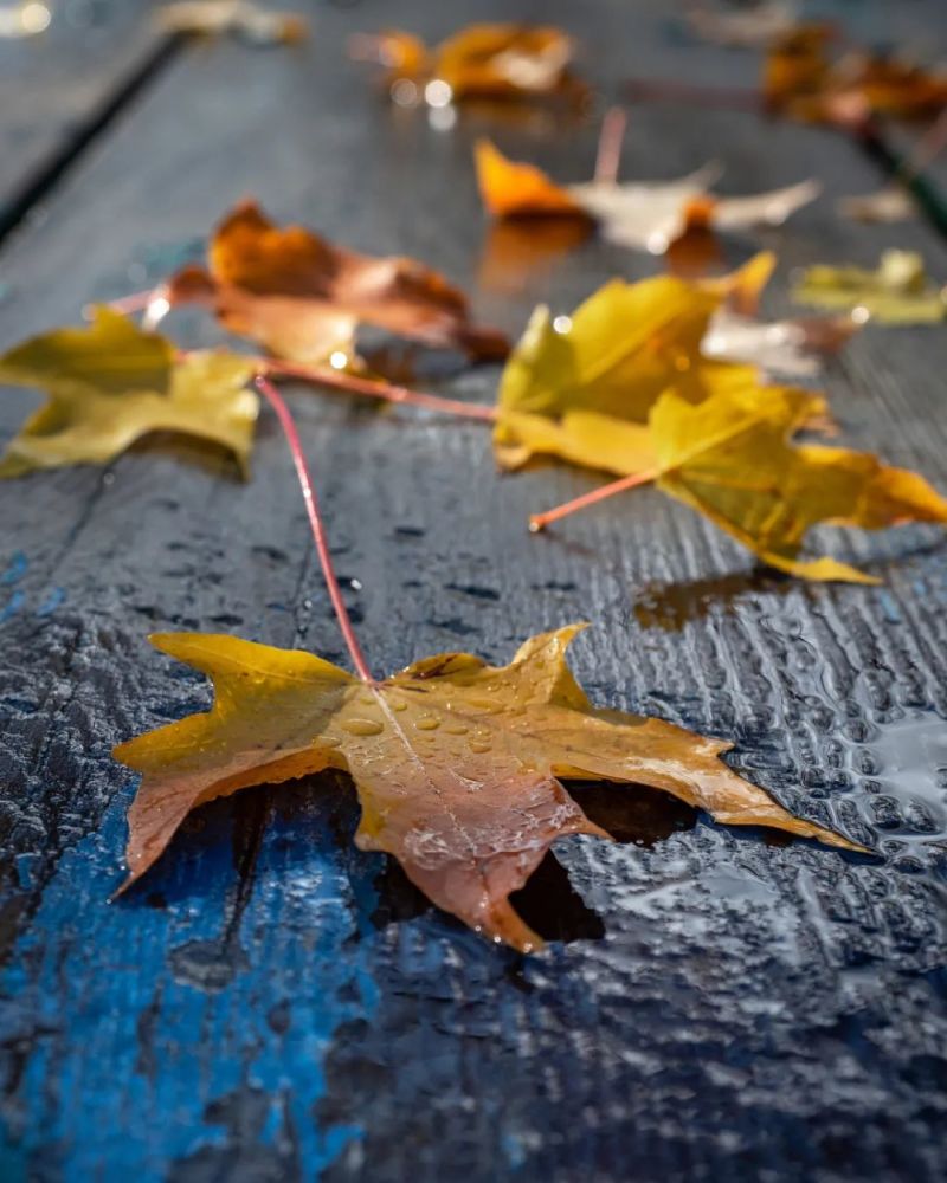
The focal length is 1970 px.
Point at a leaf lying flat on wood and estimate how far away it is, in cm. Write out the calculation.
Position in the image: (429, 762)
Edges: (115, 750), (849, 845)
Size in pixels = sqrt((849 - 115)^2 + (845 - 750)^2) = 740 px
True size ≈ 10.8 cm
Depth = focal length * true size / size in pixels = 1970 * 10.8 / 740 = 28.8 cm
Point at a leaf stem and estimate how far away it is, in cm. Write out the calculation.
Position in the image: (315, 525)
Edges: (263, 374), (367, 681)
Size in pixels = sqrt((367 - 263)^2 + (681 - 374)^2) = 324 px
True size ≈ 5.8 cm
Depth = focal length * true size / size in pixels = 1970 * 5.8 / 324 = 35.3 cm
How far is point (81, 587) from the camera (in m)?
0.346
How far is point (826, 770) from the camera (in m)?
0.300
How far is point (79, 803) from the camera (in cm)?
28.7
